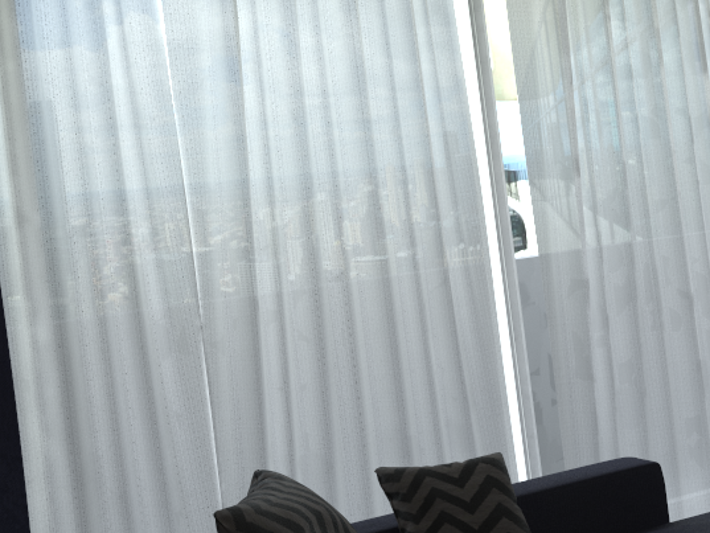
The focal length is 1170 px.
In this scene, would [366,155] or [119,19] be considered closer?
[119,19]

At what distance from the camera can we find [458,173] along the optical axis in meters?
4.31

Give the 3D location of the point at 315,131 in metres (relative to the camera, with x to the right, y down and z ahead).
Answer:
(-0.14, -0.47, 4.10)

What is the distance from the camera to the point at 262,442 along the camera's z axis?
12.9 ft

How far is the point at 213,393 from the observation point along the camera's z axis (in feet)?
12.8

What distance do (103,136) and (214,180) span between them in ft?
1.30

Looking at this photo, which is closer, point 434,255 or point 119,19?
point 119,19

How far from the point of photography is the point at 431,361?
421 centimetres

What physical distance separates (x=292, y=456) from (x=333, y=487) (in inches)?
7.1

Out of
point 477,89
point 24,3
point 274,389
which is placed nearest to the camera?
point 24,3

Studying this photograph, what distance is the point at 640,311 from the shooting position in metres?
4.55

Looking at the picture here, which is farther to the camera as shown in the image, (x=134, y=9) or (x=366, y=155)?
(x=366, y=155)

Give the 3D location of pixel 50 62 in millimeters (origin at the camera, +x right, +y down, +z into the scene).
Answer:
(-958, -647, 3778)

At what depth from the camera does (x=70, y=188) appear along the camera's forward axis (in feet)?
12.4

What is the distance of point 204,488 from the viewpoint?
389 centimetres

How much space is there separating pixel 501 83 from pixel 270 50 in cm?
101

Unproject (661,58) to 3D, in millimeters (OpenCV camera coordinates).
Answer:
(1227, -831, 4558)

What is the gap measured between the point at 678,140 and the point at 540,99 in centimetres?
69

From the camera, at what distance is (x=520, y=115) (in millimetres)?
4349

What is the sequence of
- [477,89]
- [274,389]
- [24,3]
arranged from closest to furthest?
[24,3]
[274,389]
[477,89]

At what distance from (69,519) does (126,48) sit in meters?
1.48

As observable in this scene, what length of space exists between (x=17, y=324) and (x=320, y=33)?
139cm

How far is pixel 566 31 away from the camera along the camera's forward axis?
4.37 metres
